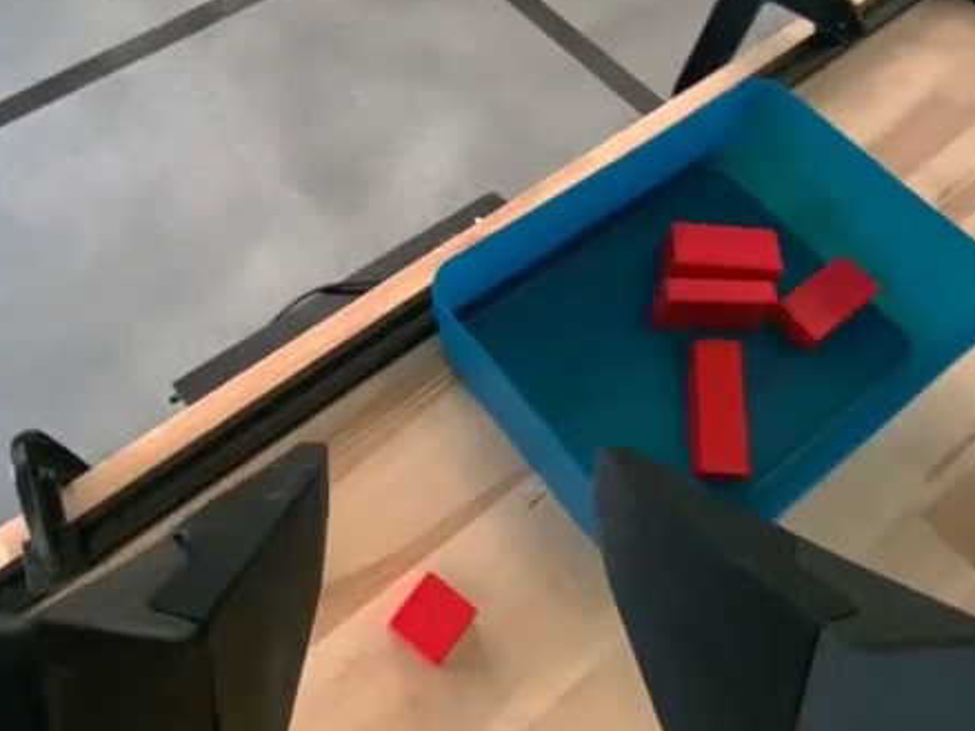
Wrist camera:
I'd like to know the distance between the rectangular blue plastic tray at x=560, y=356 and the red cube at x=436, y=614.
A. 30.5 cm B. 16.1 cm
B

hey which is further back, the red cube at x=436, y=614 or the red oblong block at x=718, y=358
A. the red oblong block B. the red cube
A

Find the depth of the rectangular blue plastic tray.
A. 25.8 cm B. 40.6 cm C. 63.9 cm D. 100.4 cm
B

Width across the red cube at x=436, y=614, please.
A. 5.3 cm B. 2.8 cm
B

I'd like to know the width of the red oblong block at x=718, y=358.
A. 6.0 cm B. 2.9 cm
B

